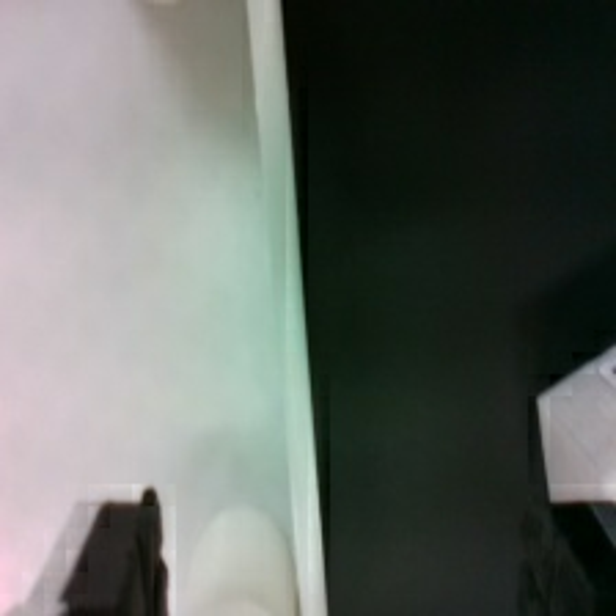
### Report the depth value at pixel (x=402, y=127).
4.7 inches

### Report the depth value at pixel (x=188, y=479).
5.1 inches

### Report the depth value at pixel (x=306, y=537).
5.4 inches

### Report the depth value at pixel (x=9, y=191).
4.3 inches

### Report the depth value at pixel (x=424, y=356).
5.2 inches

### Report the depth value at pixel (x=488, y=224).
5.0 inches

